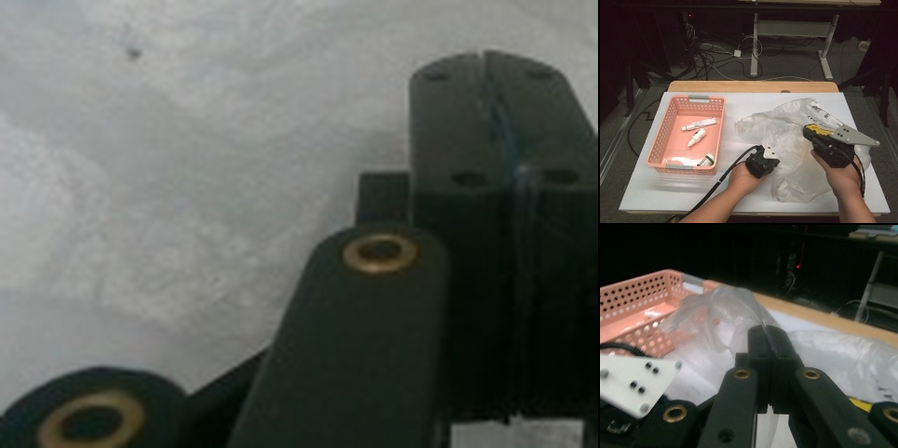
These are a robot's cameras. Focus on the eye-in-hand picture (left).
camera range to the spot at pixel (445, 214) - 8 centimetres
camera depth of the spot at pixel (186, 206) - 11 centimetres
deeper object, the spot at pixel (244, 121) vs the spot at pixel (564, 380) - The spot at pixel (244, 121)
